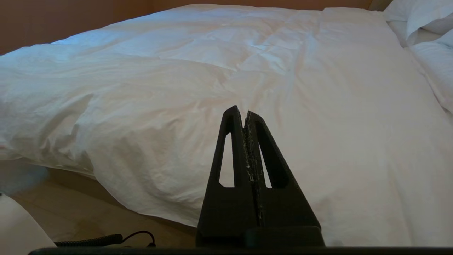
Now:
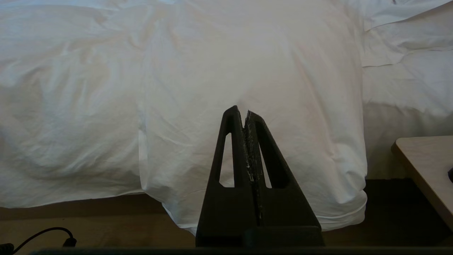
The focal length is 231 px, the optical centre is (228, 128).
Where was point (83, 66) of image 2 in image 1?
[206, 124]
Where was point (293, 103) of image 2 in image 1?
[377, 215]
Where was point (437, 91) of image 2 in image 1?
out of view
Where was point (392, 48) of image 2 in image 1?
out of view
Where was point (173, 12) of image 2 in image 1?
[282, 88]
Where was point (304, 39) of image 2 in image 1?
[403, 154]
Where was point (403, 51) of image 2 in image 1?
out of view
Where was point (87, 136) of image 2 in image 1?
[194, 179]
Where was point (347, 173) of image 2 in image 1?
out of view
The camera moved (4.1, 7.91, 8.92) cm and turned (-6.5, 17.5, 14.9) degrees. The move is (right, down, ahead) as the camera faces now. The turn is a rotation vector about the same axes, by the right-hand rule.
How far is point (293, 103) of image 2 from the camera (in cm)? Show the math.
Match in image 1: (377, 215)
Lens distortion: small
With the camera's turn undone = (377, 215) rotated by (6.5, -17.5, -14.9) degrees = (300, 151)
Disparity in y = 151 - 103 = 48 px
Pixels from centre = 151 - 128 = 23 px
Depth = (focal length * move down - pixels from centre * move ahead) / disparity = (231 * 7.91 - 23 * 8.92) / 48 = (1827.21 - 205.16) / 48 = 1622.05 / 48 = 33.8 cm
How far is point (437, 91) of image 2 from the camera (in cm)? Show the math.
Match in image 1: out of view, so can't triangulate
Depth by eye ≈ 44.9 cm
